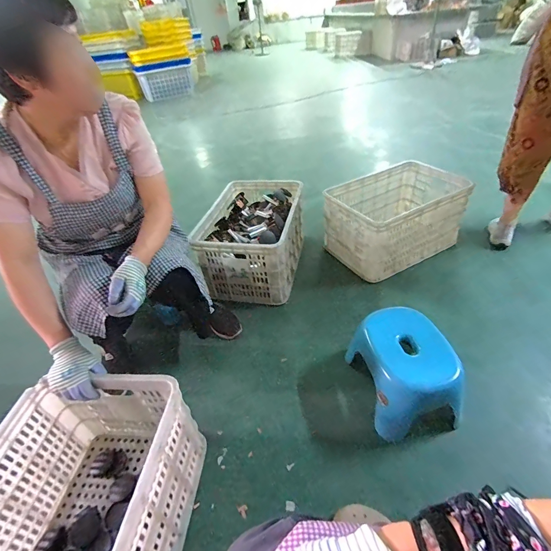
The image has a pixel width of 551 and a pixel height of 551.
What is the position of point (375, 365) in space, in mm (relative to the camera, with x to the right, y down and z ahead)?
(271, 245, 851)

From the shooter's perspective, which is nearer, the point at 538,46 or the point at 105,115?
the point at 105,115

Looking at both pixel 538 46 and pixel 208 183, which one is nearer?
pixel 538 46

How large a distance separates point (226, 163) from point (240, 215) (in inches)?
49.71

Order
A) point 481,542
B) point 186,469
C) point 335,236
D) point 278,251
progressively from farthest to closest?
point 335,236 > point 278,251 > point 186,469 > point 481,542

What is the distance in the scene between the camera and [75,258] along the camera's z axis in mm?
906

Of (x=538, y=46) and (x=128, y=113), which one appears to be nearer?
(x=128, y=113)

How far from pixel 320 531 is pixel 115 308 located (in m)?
0.57

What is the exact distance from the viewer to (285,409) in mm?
930

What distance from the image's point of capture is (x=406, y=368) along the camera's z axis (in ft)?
2.71

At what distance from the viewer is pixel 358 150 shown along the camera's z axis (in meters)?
2.69

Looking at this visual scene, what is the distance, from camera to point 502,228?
140.7cm

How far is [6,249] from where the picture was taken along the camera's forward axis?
719 mm

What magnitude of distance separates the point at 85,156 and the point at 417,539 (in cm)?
98.9

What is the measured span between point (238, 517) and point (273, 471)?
0.12 meters

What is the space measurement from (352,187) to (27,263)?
4.089 ft

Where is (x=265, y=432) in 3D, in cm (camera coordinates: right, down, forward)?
(-2.8, 44.4, 88.8)

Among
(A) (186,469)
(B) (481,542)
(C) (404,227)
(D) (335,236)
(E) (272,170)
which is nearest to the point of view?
(B) (481,542)

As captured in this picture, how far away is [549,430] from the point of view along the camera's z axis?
0.85 m

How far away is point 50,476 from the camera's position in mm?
778

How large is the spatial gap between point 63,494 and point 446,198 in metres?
1.61

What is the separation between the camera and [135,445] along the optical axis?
884 millimetres

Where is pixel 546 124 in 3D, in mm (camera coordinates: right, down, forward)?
(1064, -590, 1230)
